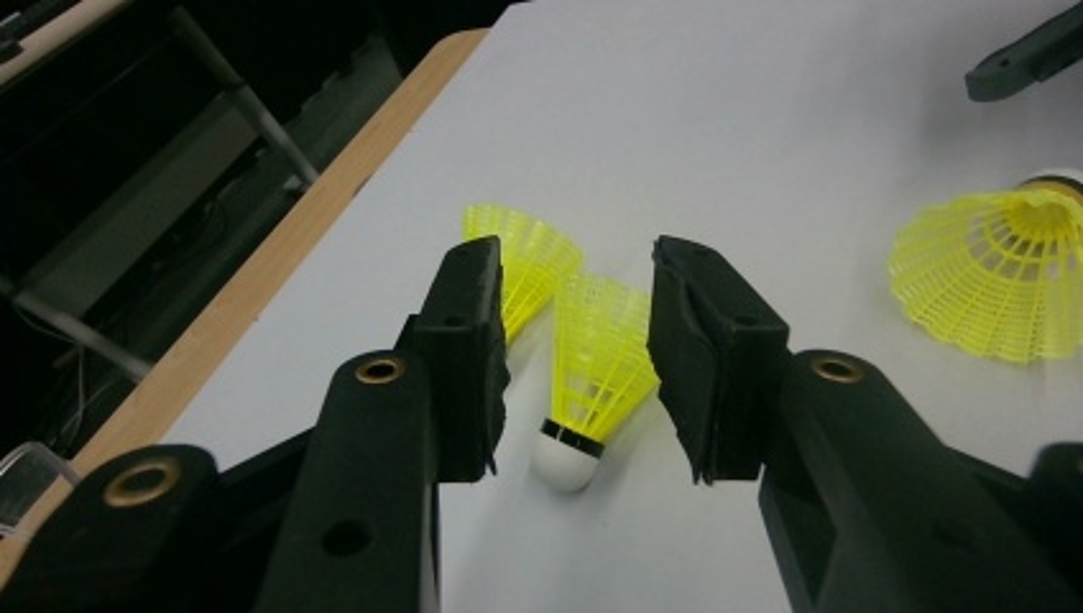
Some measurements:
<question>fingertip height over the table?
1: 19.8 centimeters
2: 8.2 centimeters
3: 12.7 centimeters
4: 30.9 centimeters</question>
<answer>3</answer>
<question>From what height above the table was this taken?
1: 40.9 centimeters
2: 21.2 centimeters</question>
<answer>2</answer>
